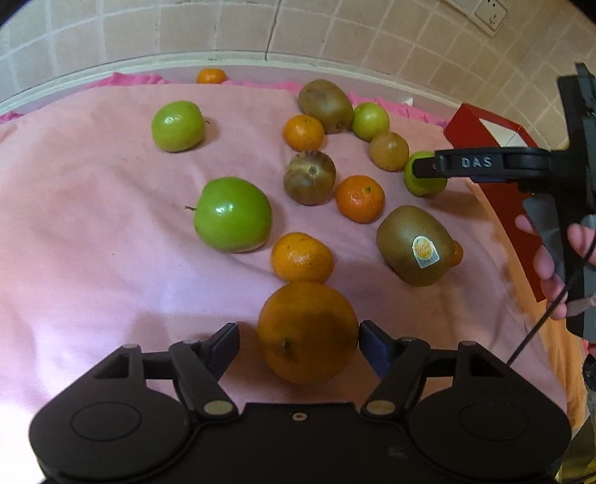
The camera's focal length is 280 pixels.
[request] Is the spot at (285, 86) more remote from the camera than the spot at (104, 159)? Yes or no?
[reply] Yes
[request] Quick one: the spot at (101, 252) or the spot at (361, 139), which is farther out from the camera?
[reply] I'd go with the spot at (361, 139).
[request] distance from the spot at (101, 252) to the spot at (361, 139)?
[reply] My estimate is 28.3 centimeters.
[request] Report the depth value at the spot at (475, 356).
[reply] Looks like 7.8 centimeters.
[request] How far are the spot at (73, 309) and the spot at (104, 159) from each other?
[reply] Straight line: 13.1 centimeters.
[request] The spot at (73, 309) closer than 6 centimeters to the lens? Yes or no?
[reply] No
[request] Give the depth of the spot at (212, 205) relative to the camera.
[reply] Maybe 16.2 centimeters.
